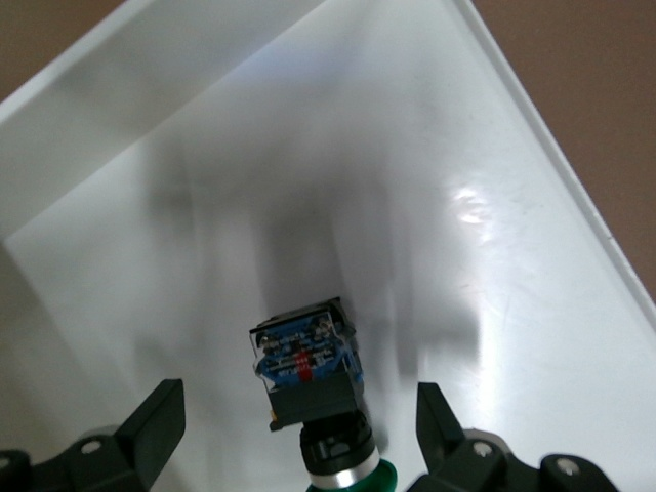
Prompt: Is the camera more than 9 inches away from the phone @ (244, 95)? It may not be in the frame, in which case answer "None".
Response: None

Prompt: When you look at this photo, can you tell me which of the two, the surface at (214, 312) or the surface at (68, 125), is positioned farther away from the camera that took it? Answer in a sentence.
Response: When the surface at (214, 312) and the surface at (68, 125) are compared by camera distance, the farther is the surface at (214, 312).

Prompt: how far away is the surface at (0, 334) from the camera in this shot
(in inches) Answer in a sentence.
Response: From the viewpoint of this photo, the surface at (0, 334) is 8.0 inches away.

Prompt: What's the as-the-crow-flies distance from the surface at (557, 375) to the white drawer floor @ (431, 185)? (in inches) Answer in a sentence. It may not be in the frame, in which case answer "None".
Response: The estimated distance from the white drawer floor @ (431, 185) to the surface at (557, 375) is 3.7 inches.

